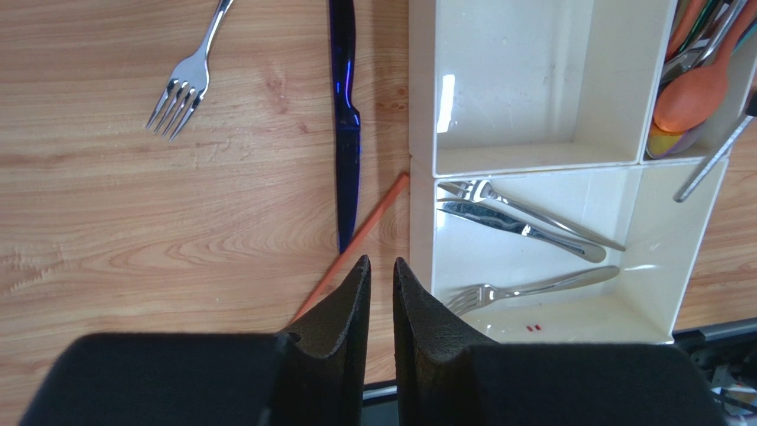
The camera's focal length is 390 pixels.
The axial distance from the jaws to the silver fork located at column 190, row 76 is 15.9 centimeters.
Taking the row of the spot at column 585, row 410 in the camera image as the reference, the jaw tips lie above it.
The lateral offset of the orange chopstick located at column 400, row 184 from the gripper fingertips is 1.3 centimeters to the right.
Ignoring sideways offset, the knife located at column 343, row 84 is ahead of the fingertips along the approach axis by 17.0 centimeters.
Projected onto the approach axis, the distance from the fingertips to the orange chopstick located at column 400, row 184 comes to 14.0 centimeters.
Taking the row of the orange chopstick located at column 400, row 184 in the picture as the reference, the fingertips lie below it.
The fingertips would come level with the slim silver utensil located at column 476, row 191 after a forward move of 13.9 centimeters.
